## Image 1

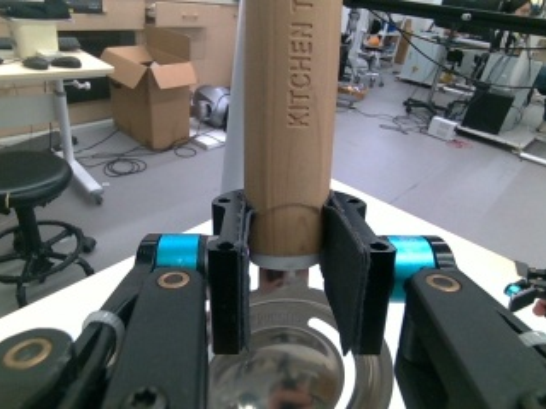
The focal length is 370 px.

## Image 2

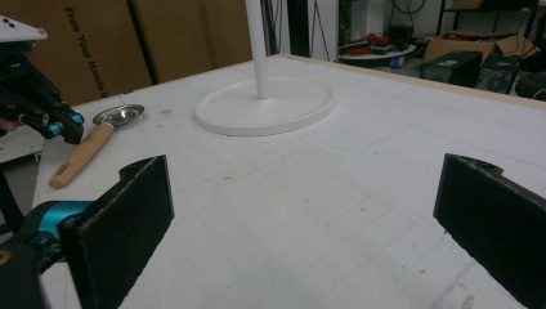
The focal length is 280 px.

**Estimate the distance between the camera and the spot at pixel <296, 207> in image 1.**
By my estimate, the spot at pixel <296, 207> in image 1 is 10 centimeters from the camera.

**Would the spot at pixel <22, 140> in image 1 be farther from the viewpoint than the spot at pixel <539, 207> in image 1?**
No

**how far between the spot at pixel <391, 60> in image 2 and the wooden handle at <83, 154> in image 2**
The distance separating the spot at pixel <391, 60> in image 2 and the wooden handle at <83, 154> in image 2 is roughly 293 centimeters.

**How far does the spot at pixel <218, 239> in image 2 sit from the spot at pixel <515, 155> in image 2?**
Between the spot at pixel <515, 155> in image 2 and the spot at pixel <218, 239> in image 2, the distance is 27 centimeters.

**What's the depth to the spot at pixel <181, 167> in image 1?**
Seen from the camera, the spot at pixel <181, 167> in image 1 lies at a depth of 217 centimeters.

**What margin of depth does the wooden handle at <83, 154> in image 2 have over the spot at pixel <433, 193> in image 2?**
The wooden handle at <83, 154> in image 2 is more remote from the camera than the spot at pixel <433, 193> in image 2 by 10 centimeters.

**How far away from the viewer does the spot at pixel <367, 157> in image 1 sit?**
The spot at pixel <367, 157> in image 1 appears at a camera distance of 272 centimeters.

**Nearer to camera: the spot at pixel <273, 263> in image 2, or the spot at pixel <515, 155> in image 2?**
Of the spot at pixel <273, 263> in image 2 and the spot at pixel <515, 155> in image 2, the shallower in depth is the spot at pixel <273, 263> in image 2.

